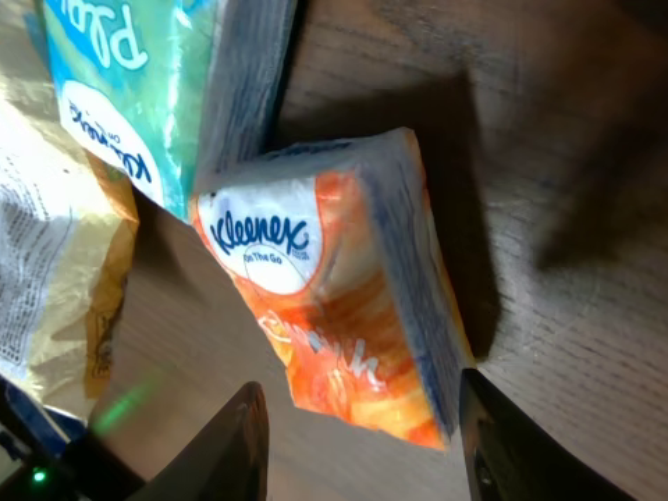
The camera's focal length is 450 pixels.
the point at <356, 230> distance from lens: 3.3 inches
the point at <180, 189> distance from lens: 4.2 inches
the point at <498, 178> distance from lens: 3.8 inches
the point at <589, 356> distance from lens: 4.1 inches
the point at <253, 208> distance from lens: 3.6 inches
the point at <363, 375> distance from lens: 3.9 inches
